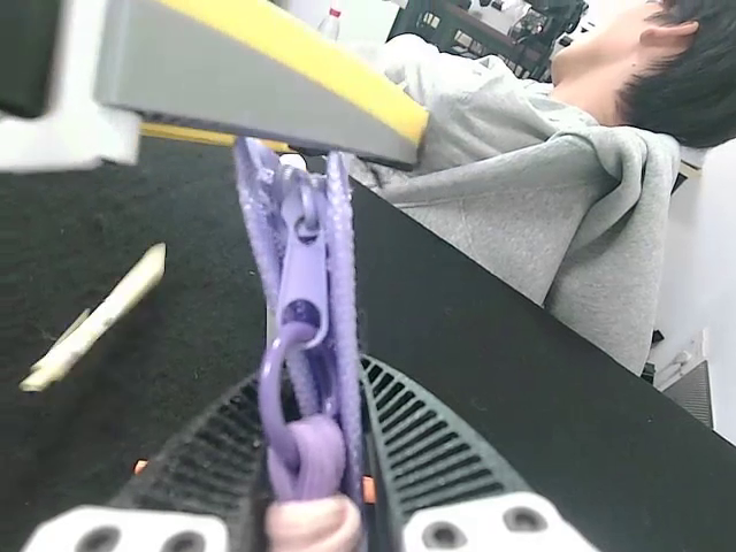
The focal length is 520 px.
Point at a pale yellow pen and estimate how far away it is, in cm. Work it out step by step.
Location: (96, 321)
Edge pixels: (26, 391), (165, 254)
Apparent size = sqrt((165 - 26)^2 + (391 - 254)^2) = 195 px
Real size: about 12.9 cm
Distance = focal length * real size / apparent size = 520 * 12.9 / 195 = 34.4 cm
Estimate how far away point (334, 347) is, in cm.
10.5
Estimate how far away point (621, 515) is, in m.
0.355
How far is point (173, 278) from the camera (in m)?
0.368
